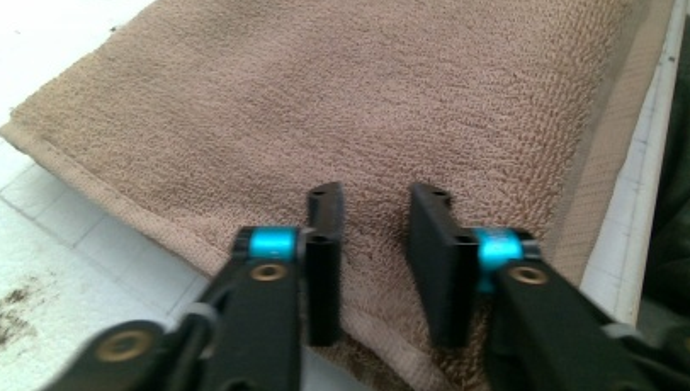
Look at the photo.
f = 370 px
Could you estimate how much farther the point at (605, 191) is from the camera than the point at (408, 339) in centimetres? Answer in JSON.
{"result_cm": 4.0}
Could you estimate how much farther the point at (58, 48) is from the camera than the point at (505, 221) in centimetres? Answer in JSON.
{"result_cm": 9.2}
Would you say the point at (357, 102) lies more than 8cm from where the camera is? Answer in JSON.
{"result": true}
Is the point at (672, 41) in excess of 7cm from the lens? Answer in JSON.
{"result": true}
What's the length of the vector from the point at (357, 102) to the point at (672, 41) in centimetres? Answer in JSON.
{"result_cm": 15.5}
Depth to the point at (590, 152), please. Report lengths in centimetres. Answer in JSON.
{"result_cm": 12.8}
